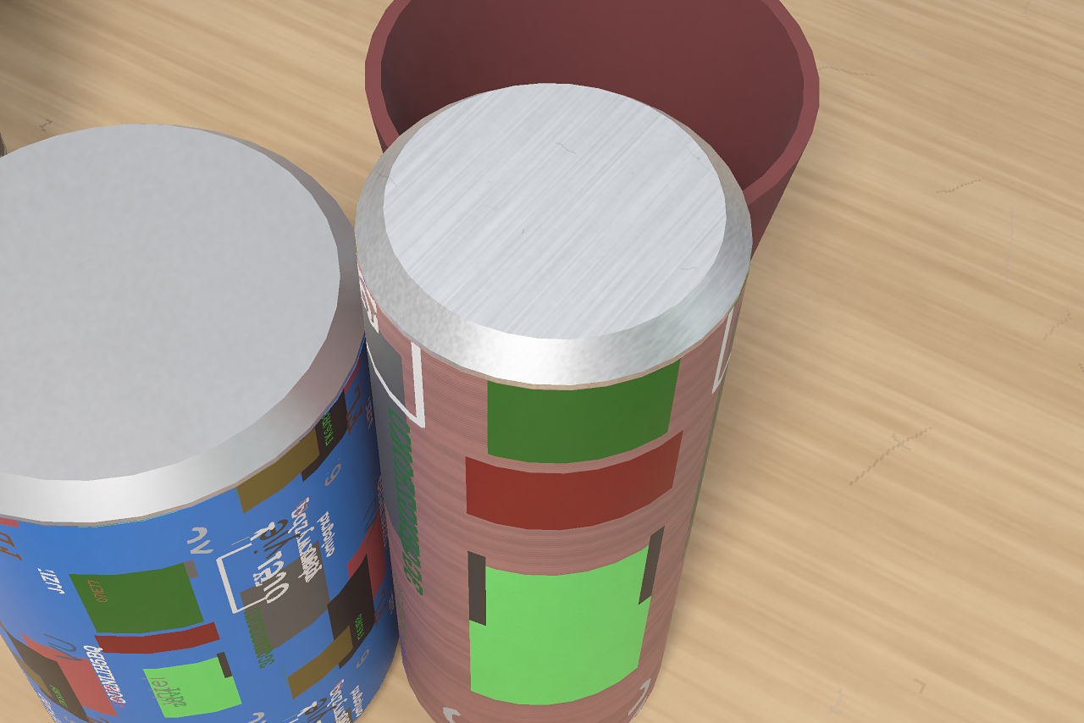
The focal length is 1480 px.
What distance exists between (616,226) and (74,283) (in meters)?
0.081

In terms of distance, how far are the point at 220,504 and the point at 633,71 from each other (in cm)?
16.2

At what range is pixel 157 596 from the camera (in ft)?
0.702

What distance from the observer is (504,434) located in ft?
0.628

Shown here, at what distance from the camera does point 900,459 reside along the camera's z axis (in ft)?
1.086

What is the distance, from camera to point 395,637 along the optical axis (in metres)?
0.292

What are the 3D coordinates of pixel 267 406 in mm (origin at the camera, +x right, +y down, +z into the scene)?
(-38, 6, 202)

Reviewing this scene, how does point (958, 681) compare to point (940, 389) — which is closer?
point (958, 681)

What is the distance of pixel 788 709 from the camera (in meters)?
0.295

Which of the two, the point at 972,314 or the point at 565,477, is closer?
the point at 565,477

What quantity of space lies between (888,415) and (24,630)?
7.68 inches

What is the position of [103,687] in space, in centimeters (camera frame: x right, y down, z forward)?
(-7.1, 5.3, 24.0)

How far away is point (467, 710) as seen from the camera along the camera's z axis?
0.270 metres

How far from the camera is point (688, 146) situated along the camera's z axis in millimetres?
200

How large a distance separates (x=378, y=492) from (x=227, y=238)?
53 millimetres

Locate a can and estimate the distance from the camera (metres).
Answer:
[544,390], 0.182 metres

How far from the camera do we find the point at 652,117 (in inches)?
8.01
